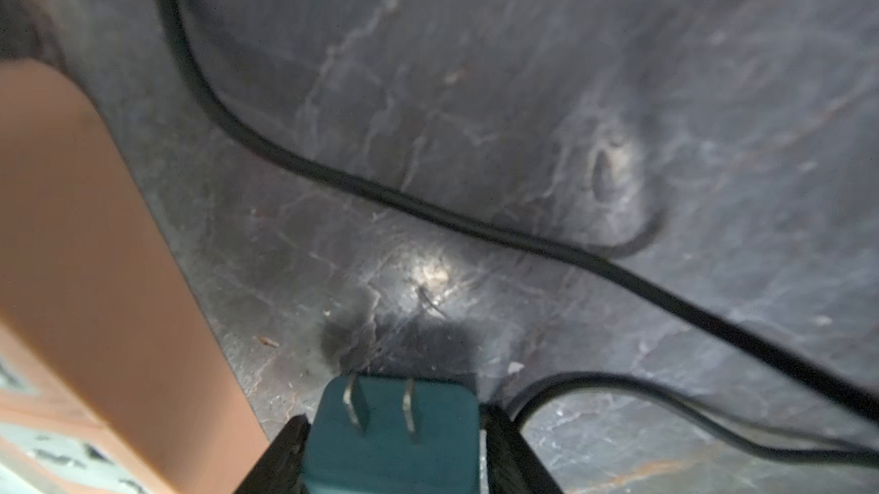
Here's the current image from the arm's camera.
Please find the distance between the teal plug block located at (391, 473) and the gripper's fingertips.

19 millimetres

